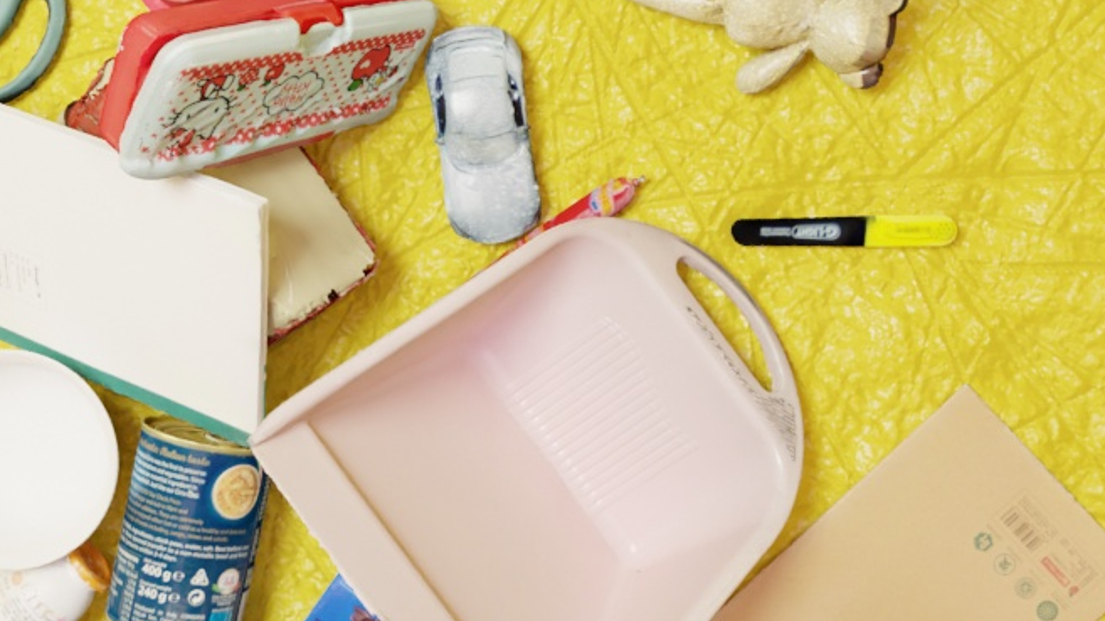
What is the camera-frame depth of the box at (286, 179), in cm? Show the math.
Opposite edges: (111, 60), (337, 300)
Physical span parallel to the image plane ≈ 17.5 cm
Apparent span = √((337 - 111)² + (300 - 60)²) = 330 px
Focal length ≈ 1540 px
Distance from the camera = focal length · physical span / apparent span = 1540 · 17.5 / 330 = 81.7 cm
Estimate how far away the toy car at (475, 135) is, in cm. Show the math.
Opposite edges: (467, 26), (496, 244)
Physical span parallel to the image plane ≈ 12.2 cm
Apparent span = √((496 - 467)² + (244 - 26)²) = 220 px
Distance from the camera = focal length · physical span / apparent span = 1540 · 12.2 / 220 = 85.4 cm
